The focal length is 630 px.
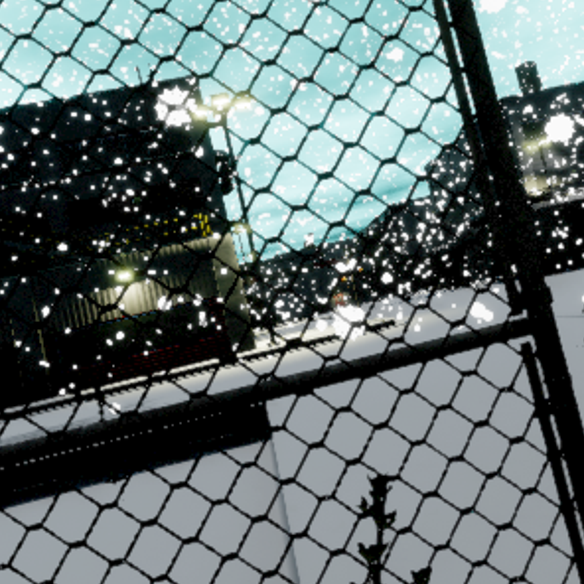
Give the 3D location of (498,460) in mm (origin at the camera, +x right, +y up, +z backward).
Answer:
(1150, -922, -3486)

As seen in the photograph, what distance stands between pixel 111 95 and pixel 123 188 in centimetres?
513

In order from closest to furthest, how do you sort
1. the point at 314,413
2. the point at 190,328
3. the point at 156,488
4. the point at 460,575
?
the point at 460,575 → the point at 314,413 → the point at 156,488 → the point at 190,328

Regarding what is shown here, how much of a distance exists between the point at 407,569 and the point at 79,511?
5.44 meters

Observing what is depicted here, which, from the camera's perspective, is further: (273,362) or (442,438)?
(273,362)

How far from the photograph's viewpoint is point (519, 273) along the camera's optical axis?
139 cm

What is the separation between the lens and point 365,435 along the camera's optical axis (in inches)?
197

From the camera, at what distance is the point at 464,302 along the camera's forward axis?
2886 cm

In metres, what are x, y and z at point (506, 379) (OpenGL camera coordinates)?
(2.02, -0.81, -5.84)

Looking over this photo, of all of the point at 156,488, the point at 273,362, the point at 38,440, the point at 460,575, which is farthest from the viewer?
the point at 273,362

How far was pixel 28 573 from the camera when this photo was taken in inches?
210

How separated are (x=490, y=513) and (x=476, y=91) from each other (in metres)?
2.03

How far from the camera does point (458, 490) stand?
3217 mm

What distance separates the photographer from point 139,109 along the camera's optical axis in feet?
112

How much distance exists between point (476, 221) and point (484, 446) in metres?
60.2

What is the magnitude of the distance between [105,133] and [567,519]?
116ft

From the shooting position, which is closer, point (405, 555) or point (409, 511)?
point (405, 555)

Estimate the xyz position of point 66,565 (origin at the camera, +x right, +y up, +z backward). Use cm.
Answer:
(-177, -216, -530)

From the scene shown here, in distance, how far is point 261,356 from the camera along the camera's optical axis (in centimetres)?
2263

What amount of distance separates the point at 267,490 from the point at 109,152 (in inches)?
1226

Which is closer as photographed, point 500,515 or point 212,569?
point 500,515

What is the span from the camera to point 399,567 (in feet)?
8.19

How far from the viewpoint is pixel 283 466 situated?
183 inches
